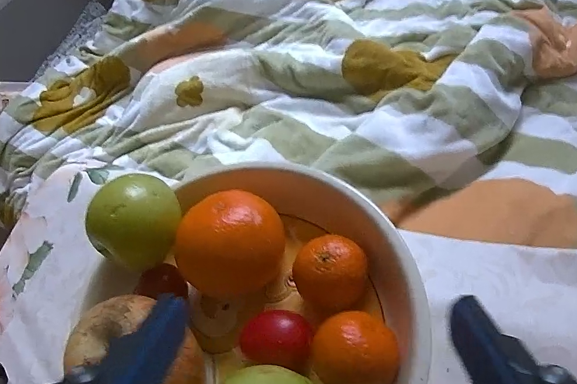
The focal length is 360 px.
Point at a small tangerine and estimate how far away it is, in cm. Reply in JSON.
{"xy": [331, 272], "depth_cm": 15.6}
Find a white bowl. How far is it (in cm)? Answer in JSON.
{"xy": [407, 272], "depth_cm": 14.6}
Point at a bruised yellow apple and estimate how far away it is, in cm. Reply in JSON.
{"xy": [93, 330], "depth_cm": 13.5}
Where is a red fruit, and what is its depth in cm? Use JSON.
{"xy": [276, 340], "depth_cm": 15.0}
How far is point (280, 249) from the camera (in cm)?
17.6
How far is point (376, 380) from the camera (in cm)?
13.0
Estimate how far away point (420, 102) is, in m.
0.418
